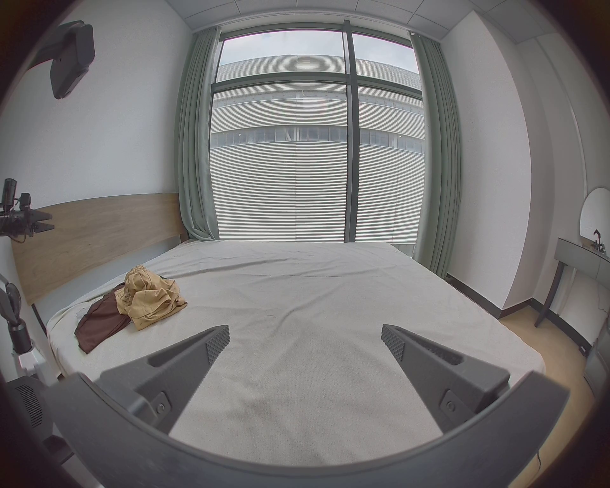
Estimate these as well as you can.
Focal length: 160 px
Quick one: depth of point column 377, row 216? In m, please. 1.47 metres.
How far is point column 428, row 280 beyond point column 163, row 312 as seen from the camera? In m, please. 0.30 metres.
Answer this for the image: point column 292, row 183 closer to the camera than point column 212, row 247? no
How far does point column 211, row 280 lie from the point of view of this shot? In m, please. Estimated at 0.74 metres.
